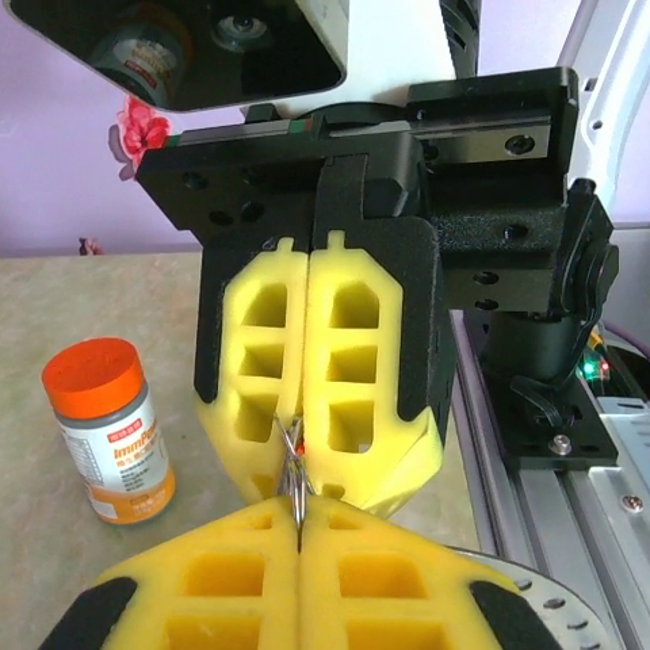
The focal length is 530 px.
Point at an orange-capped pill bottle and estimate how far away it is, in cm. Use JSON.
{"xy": [94, 382], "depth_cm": 27.6}
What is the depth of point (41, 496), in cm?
35.5
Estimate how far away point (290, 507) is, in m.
0.09
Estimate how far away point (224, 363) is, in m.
0.12
